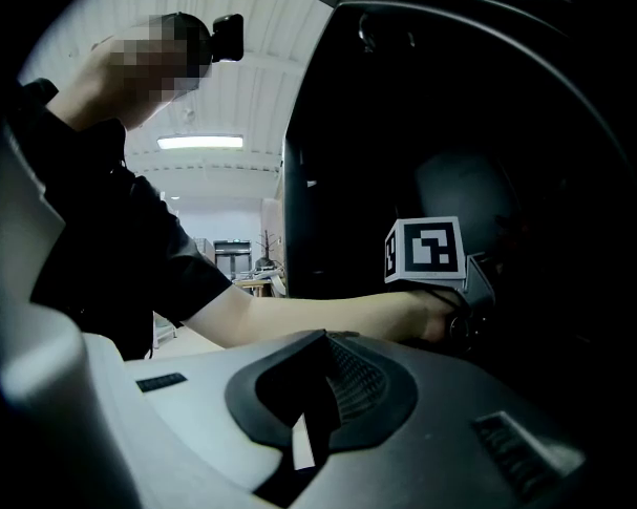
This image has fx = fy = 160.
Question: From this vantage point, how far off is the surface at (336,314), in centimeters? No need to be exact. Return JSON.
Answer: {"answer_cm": 17}

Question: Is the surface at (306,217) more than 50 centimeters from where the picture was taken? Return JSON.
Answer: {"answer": false}

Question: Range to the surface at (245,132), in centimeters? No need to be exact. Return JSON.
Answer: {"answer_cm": 186}

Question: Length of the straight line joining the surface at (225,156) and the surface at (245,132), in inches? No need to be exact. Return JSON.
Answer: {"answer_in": 23}

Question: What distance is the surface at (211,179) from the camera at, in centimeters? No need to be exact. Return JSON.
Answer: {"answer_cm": 240}

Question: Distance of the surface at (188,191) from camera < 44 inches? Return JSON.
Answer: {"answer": false}

